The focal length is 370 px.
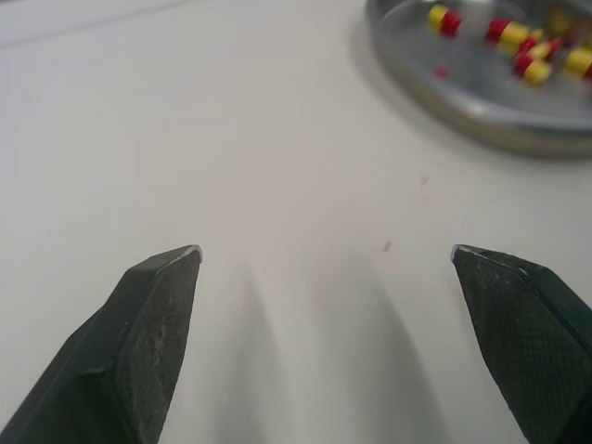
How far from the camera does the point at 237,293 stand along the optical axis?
127 mm

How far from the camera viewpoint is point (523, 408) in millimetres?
71

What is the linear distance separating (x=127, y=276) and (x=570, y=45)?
0.804 feet

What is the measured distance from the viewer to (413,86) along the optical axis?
0.600 ft

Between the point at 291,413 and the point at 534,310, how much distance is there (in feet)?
0.231

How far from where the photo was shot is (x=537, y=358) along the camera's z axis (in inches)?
2.66

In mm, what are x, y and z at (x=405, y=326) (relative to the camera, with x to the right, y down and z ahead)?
(35, 33, 116)

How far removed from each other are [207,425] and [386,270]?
0.074 m

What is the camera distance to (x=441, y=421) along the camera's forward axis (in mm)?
99

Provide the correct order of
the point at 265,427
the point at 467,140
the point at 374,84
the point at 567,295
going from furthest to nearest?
the point at 374,84 > the point at 467,140 > the point at 265,427 > the point at 567,295

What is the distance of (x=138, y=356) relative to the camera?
62mm

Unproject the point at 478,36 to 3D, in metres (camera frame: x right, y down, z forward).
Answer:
(0.108, -0.110, 0.213)

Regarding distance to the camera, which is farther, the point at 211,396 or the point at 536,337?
the point at 211,396

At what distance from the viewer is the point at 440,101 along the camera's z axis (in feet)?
0.565

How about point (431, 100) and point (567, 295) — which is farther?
point (431, 100)

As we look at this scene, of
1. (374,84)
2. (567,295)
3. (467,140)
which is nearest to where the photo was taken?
(567,295)

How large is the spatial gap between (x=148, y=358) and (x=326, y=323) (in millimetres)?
66

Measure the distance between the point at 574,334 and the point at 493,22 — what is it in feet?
0.712

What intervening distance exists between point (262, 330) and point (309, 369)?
0.020 m

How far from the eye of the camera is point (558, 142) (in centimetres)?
15.3

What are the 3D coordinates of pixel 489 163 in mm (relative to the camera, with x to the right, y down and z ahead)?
(82, -25, 153)

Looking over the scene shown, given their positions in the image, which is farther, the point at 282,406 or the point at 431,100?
the point at 431,100

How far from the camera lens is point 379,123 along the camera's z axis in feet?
0.564
